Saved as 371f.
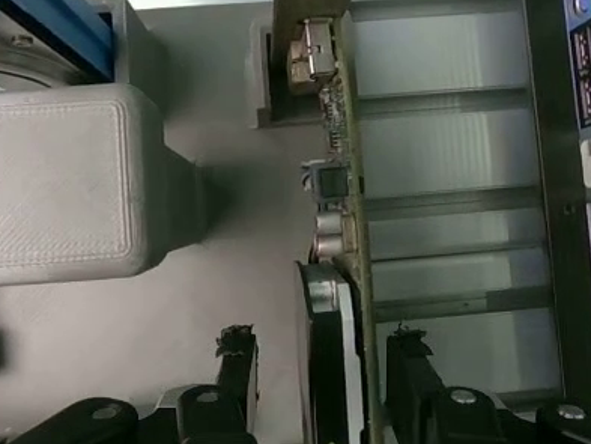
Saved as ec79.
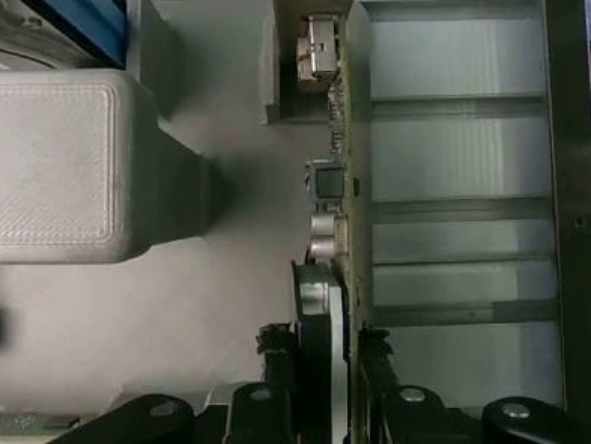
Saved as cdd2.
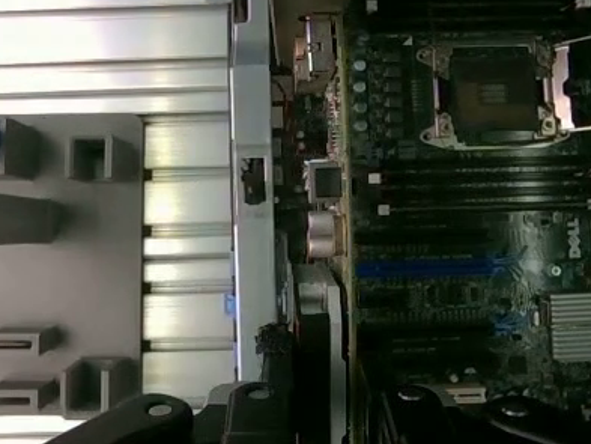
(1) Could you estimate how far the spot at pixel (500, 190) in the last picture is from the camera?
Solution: 0.398 m
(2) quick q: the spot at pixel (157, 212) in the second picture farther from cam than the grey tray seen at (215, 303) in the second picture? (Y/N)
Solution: N
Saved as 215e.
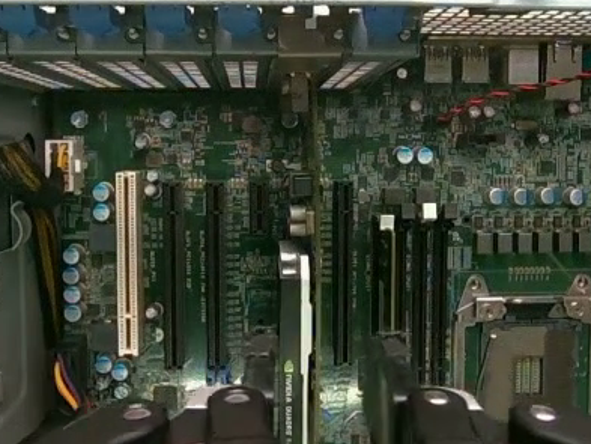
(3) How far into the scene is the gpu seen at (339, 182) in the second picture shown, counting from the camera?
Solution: 0.152 m
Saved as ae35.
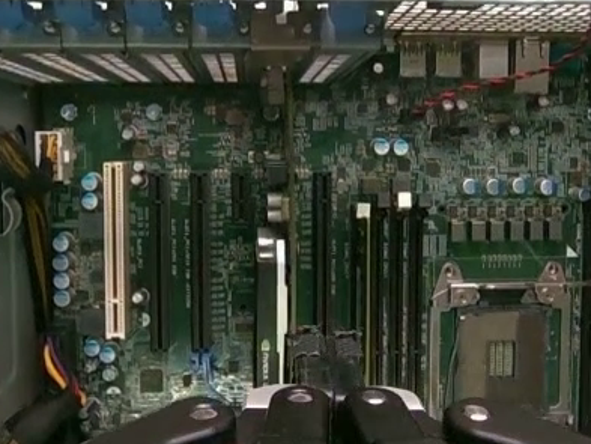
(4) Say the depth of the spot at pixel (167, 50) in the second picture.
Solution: 0.214 m
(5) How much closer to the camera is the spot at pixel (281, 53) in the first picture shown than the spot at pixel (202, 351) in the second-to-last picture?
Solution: 0.115 m
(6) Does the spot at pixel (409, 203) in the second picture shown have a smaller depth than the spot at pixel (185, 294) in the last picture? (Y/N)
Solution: Y
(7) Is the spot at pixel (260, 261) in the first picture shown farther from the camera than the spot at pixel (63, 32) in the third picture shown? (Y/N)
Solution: N
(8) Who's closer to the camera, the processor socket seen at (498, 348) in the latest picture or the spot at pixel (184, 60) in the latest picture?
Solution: the spot at pixel (184, 60) in the latest picture
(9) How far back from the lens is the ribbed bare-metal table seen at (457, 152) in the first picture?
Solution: 0.233 m
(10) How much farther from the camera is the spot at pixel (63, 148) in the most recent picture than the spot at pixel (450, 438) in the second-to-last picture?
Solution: 0.176 m
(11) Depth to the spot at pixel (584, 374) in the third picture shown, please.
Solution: 0.401 m
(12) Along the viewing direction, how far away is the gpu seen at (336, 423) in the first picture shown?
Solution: 0.152 m
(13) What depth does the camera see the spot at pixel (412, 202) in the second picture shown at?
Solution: 0.231 m
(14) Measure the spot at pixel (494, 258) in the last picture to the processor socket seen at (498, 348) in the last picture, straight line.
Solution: 0.048 m
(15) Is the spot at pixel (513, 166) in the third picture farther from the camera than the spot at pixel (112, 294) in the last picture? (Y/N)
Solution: Y
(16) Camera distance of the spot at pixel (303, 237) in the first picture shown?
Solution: 0.228 m
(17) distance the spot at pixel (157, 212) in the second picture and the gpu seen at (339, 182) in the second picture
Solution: 0.062 m
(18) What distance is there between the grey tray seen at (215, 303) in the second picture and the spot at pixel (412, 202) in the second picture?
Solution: 0.085 m
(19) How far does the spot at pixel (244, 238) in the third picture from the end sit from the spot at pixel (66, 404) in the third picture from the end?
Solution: 0.200 m
